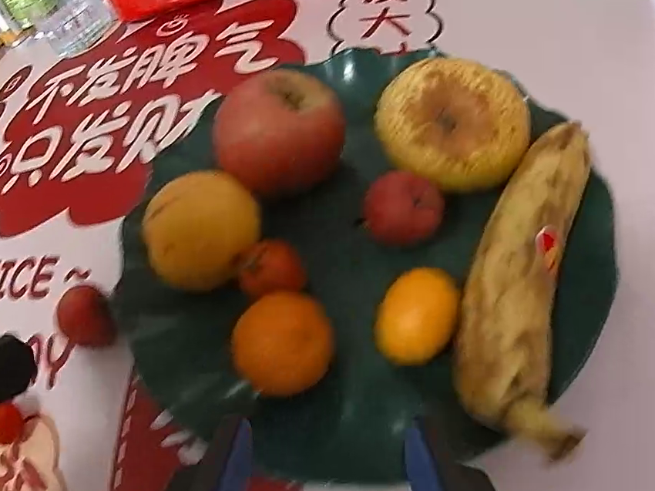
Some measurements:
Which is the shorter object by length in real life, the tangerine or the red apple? the tangerine
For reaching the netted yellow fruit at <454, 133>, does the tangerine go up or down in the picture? up
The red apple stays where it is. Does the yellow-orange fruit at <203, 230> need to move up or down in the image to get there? up
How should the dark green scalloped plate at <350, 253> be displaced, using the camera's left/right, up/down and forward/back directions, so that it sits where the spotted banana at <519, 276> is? 59 mm to the right, then 14 mm down, then 58 mm back
